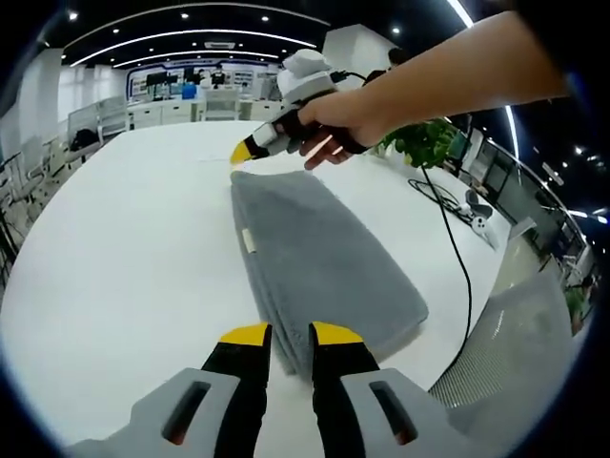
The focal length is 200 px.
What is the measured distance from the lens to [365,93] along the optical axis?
6.54 inches

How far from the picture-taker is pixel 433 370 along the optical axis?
0.505 ft

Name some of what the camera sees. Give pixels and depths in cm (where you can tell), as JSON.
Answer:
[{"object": "white counter", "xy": [124, 258]}, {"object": "towel", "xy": [319, 262], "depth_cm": 24.8}]

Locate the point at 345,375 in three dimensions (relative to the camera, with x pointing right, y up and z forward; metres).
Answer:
(0.017, -0.053, 0.061)

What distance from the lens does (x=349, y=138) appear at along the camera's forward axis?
0.745ft

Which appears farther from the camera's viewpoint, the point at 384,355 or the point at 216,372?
the point at 384,355

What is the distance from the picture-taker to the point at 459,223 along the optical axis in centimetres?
50.8

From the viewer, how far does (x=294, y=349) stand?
15.5 cm

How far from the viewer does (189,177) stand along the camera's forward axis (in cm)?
36.4

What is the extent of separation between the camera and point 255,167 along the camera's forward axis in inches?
18.04

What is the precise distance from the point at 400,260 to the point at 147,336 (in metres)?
0.356

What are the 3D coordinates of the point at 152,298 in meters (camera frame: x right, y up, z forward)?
(-0.156, -0.069, 0.164)

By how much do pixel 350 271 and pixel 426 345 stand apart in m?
0.142

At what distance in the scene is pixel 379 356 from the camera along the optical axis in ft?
0.556

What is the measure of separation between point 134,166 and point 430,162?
3.228 feet

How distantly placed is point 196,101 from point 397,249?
9.088 feet

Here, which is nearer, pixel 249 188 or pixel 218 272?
pixel 218 272

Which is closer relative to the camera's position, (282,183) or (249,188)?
(249,188)
